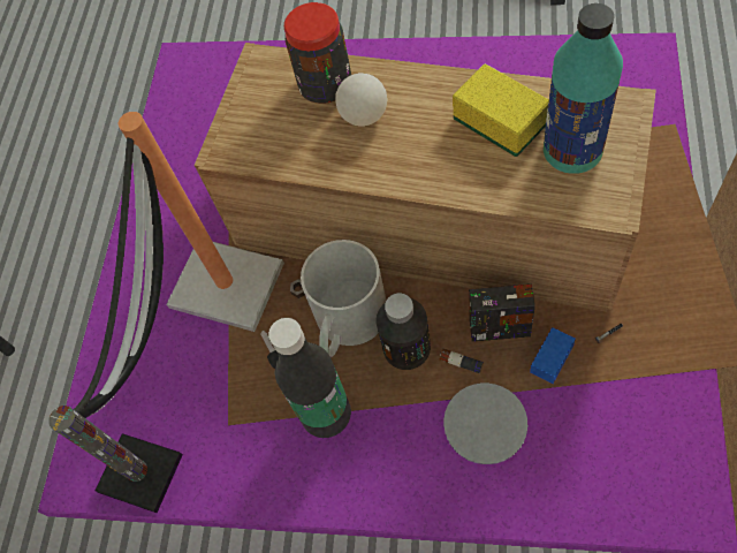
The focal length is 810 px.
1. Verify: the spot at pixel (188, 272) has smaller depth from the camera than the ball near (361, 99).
No
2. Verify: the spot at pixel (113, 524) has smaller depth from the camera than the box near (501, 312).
No
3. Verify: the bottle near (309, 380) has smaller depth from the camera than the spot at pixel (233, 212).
Yes
